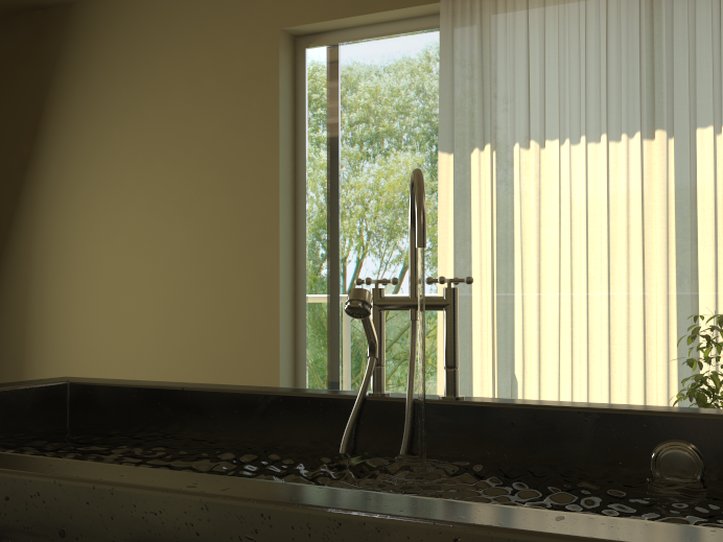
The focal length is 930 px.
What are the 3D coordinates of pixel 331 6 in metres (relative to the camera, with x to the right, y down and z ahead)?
(-0.15, -1.28, 4.50)

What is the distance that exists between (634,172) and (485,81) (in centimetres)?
77

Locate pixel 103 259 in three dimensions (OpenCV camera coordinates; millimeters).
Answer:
(-1428, -64, 5056)

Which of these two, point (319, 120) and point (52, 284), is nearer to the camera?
point (319, 120)

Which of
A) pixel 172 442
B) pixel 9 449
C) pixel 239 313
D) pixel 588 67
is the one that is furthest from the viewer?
pixel 239 313

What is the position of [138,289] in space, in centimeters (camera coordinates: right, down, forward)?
(-121, 10, 495)

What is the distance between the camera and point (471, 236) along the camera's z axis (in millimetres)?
4121

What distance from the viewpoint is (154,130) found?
16.2 ft

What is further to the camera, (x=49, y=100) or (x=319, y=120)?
(x=49, y=100)

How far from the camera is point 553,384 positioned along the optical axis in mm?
3977

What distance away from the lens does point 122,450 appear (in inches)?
75.8

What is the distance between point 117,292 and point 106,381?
9.35ft

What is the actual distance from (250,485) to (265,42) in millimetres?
3934

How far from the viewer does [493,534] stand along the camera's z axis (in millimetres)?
816

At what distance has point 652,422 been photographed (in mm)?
1701

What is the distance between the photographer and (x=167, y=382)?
7.33 feet

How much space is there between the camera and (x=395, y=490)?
1550 mm

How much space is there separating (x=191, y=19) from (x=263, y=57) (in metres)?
0.52

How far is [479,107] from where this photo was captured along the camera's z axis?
414cm

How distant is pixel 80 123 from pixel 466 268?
243 centimetres

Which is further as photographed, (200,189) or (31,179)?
(31,179)

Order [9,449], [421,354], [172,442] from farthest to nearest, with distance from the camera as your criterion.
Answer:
[172,442] > [9,449] > [421,354]

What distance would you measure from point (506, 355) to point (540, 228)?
0.57 meters
